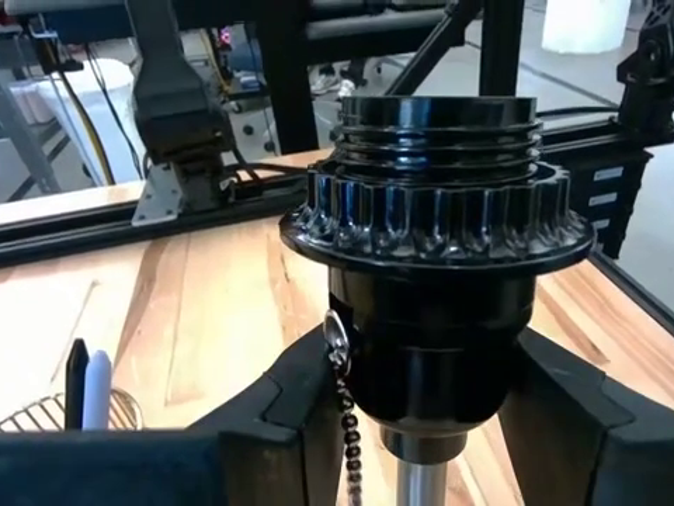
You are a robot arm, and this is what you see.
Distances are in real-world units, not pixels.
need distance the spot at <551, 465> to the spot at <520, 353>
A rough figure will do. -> approx. 0.02 m
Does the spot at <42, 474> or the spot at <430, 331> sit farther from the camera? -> the spot at <430, 331>
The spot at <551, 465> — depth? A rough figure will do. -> approx. 0.07 m
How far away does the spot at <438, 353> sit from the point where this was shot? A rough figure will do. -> approx. 0.08 m
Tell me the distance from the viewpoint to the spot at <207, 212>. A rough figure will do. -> approx. 0.54 m
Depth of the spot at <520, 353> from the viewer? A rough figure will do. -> approx. 0.08 m
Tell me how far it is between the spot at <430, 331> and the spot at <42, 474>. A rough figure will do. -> approx. 0.06 m
